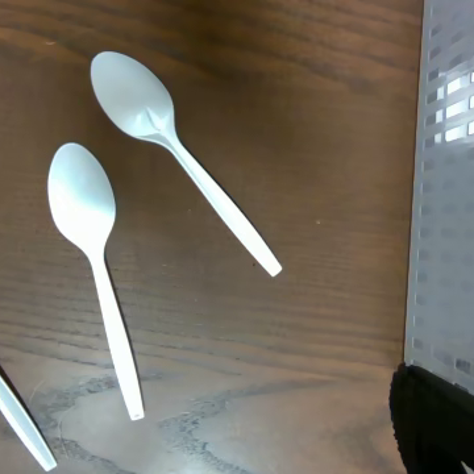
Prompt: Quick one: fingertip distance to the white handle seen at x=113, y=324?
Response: 0.167 metres

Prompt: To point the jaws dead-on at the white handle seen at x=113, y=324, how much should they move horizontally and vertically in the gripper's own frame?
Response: 0.043 metres to the left, 0.087 metres down

